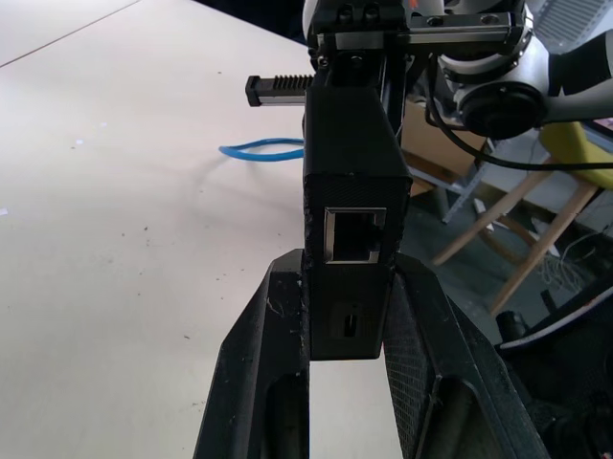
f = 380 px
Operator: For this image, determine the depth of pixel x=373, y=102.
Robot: 10.2 cm.
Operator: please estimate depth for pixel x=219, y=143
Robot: 34.9 cm.
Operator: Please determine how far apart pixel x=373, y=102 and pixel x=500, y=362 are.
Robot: 7.1 cm.
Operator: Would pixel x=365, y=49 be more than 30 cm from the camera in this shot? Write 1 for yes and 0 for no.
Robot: 0
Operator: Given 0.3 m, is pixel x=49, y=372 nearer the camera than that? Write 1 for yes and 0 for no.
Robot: 1
